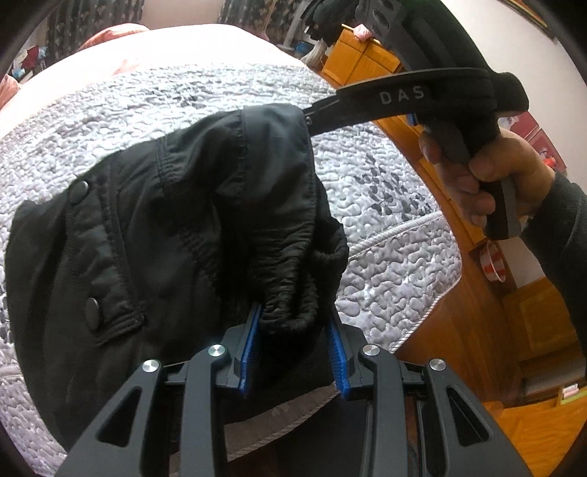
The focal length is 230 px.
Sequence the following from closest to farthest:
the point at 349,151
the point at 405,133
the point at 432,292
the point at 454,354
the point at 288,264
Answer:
1. the point at 288,264
2. the point at 432,292
3. the point at 349,151
4. the point at 454,354
5. the point at 405,133

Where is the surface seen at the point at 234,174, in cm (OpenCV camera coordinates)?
(-2.9, -3.6, 10.4)

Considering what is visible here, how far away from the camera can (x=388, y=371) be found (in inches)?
2.49

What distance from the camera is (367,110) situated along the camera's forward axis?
84 mm

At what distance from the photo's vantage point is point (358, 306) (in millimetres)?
270

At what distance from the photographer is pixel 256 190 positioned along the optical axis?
0.336 feet

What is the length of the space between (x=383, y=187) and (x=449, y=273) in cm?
21.9

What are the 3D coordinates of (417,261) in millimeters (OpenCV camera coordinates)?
(214, 21, 342)

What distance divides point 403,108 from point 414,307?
12.00 inches

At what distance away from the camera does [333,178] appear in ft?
1.109

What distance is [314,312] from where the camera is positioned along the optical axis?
95mm

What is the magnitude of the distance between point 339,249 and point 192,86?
484mm

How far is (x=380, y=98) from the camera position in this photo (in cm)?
7.7

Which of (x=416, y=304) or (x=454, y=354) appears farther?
(x=454, y=354)

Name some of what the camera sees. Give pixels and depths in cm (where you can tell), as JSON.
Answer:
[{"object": "black pants", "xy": [165, 228]}, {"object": "grey quilted bed cover", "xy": [385, 264], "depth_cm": 31.3}]

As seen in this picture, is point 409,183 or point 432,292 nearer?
point 432,292

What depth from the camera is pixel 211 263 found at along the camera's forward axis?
10.6 cm
